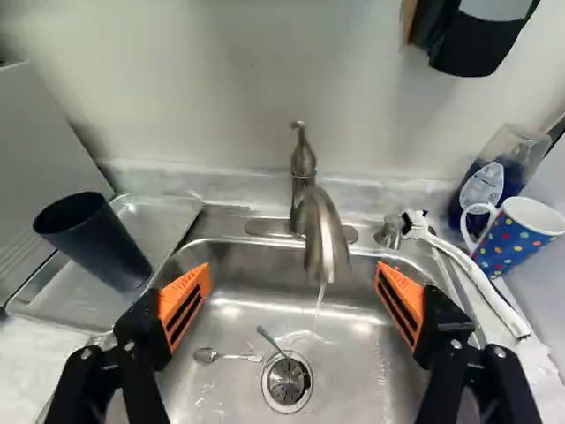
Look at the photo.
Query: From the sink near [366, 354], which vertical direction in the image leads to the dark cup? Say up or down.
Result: up
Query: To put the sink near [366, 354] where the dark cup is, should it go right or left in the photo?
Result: left
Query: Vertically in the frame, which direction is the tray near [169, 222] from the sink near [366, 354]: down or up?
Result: up
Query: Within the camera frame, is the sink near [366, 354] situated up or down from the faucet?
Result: down
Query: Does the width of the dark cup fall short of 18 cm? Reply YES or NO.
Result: YES
